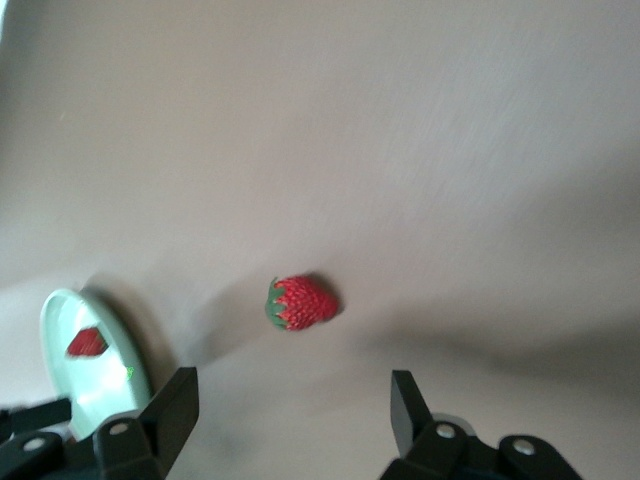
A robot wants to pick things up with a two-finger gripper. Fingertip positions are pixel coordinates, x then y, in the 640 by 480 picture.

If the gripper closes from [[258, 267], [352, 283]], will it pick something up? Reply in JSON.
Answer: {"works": false, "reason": "slips"}

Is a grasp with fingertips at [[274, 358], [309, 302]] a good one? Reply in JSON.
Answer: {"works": false, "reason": "finger_hits_object"}

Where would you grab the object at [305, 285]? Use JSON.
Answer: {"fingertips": [[301, 259], [307, 340]]}

